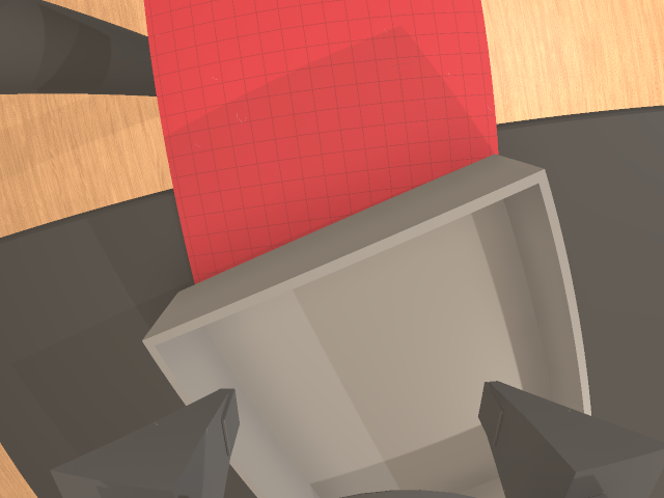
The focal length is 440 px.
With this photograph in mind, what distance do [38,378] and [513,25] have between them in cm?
110.1

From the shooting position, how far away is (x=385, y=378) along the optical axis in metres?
0.308

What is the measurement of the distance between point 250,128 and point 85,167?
927 millimetres

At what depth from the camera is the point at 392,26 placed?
0.238 metres

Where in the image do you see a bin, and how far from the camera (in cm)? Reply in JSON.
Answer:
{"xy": [386, 338], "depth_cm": 29.7}

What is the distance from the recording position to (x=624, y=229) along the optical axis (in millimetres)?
280

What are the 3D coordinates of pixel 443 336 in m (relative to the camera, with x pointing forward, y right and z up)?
(0.298, 0.078, -0.061)

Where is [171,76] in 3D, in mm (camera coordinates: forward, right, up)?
(244, -98, 107)

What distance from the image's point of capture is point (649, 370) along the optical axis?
1.056ft

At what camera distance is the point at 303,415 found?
317 millimetres

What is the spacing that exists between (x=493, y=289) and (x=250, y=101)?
0.661 feet

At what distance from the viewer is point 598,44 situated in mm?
893

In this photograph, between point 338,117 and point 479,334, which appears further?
point 479,334

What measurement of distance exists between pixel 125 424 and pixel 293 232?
0.228 meters

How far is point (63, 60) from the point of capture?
0.313m

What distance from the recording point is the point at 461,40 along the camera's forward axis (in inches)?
9.47
